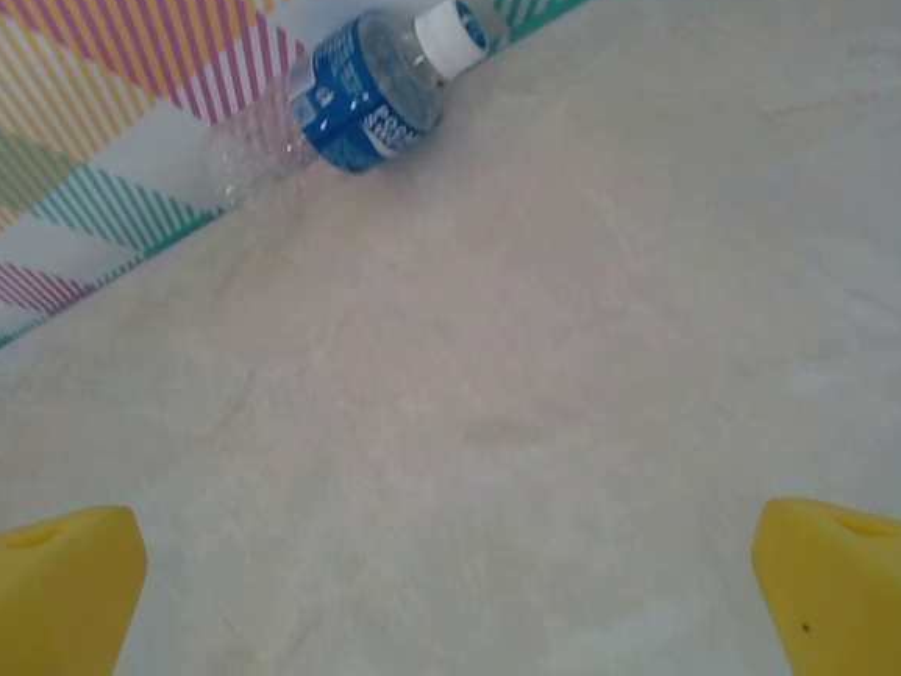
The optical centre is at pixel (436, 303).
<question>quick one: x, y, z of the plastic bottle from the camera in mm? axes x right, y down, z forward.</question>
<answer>(-35, -92, 275)</answer>
